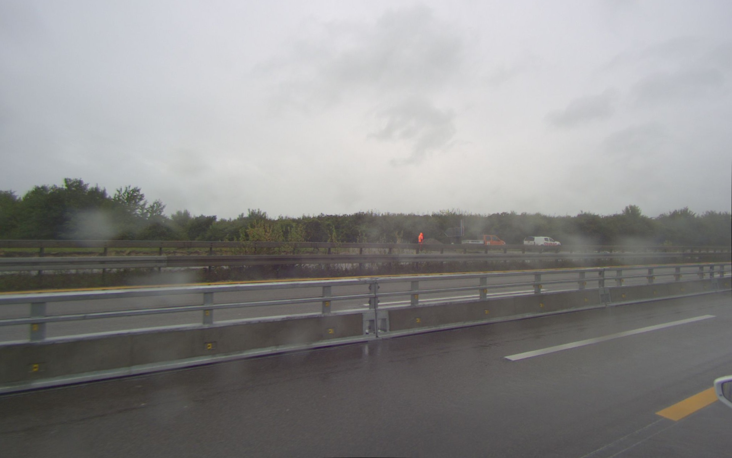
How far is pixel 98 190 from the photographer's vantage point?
48160mm

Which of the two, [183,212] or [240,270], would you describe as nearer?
[240,270]

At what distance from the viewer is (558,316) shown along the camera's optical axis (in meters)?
7.82

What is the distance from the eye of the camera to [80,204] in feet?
151

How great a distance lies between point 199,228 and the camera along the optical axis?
230ft

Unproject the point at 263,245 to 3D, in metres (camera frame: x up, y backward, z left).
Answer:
(-0.43, -12.70, 3.57)

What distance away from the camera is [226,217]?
66609 mm

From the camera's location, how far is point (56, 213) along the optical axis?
45424mm

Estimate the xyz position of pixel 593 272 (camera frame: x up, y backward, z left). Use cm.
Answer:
(-83, -798, -477)

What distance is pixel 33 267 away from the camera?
32.2ft

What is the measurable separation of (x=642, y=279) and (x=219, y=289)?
33.6 ft

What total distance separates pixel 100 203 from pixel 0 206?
2428cm

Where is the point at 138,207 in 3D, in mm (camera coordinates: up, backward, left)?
(2954, -47553, 29222)

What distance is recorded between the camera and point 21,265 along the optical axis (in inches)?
355

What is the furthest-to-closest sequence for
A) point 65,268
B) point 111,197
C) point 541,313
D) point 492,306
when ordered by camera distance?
1. point 111,197
2. point 65,268
3. point 541,313
4. point 492,306

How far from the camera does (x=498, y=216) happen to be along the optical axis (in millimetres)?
60765

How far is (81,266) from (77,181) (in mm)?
47968

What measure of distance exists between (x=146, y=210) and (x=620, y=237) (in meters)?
50.9

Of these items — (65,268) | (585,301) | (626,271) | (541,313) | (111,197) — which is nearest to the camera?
(541,313)

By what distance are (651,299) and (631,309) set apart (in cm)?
154

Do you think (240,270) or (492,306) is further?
(240,270)

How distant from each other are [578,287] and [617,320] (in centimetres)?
160

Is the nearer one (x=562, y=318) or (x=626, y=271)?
(x=562, y=318)
